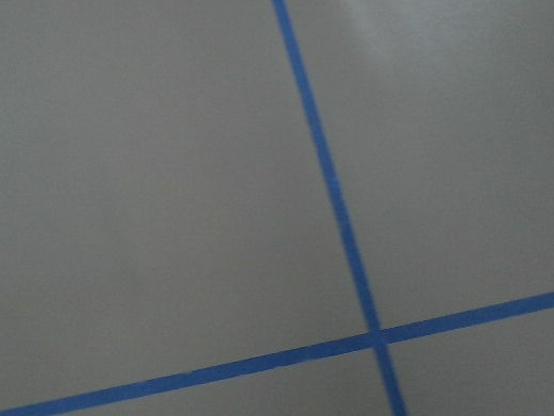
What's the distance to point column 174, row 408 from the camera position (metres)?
0.336 metres or so.
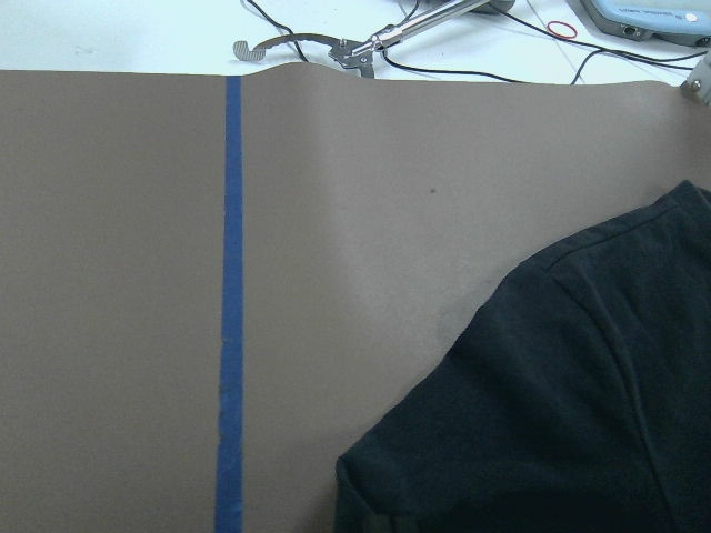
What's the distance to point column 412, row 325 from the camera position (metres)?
0.259 metres or so.
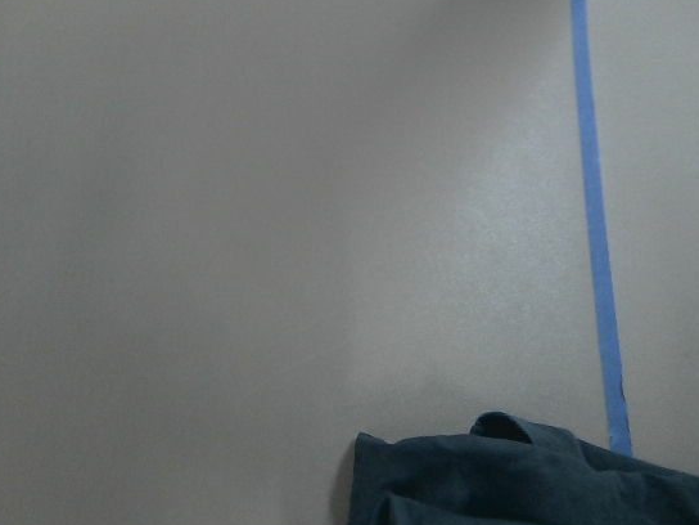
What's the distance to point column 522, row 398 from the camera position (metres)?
0.253 metres or so.
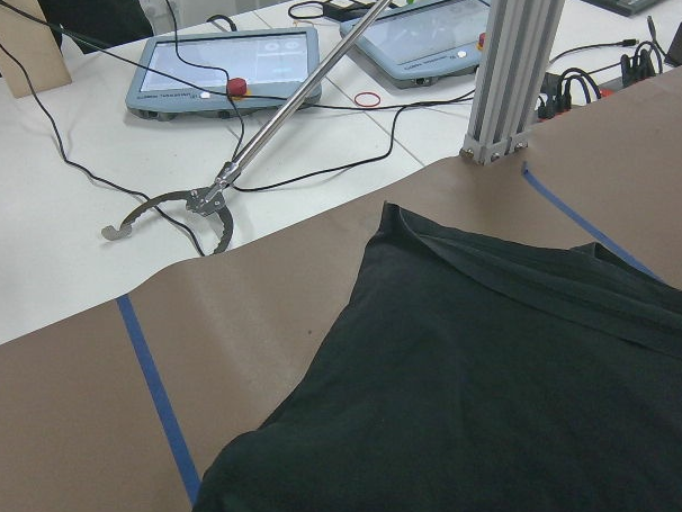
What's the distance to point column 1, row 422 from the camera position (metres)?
0.372 metres or so.
